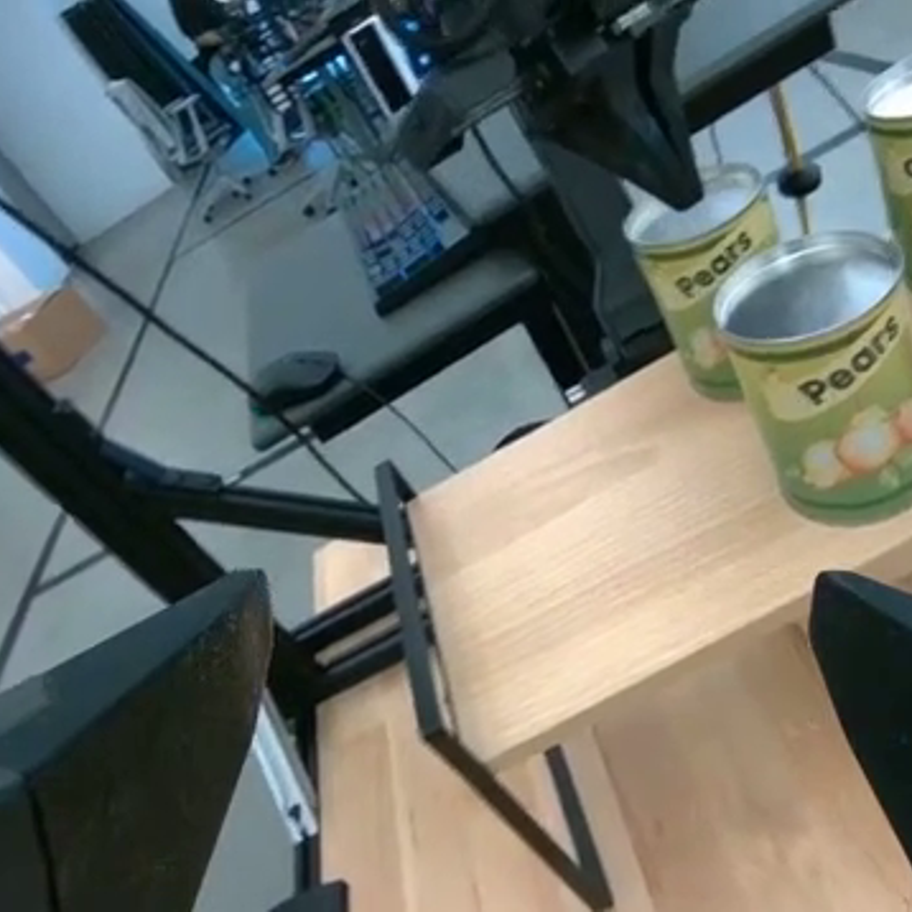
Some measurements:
- The can at (813, 304): nearer than 0.3 m to the end effector's fingertips?
(A) No
(B) Yes
- B
